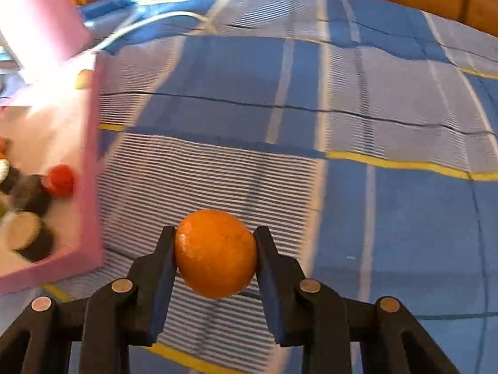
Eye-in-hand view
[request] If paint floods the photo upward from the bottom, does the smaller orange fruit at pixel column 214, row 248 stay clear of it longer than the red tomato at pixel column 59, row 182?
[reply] no
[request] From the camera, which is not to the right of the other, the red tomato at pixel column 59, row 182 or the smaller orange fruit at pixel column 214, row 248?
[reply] the red tomato
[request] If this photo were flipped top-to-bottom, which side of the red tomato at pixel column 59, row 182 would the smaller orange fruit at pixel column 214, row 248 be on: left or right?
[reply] right
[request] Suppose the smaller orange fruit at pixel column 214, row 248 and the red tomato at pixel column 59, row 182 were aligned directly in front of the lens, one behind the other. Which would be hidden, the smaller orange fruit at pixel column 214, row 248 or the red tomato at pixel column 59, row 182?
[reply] the red tomato
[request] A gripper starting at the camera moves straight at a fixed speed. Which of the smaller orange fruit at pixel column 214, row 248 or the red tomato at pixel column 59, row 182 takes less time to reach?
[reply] the smaller orange fruit
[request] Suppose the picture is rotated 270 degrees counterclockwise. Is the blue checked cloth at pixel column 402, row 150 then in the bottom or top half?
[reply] bottom
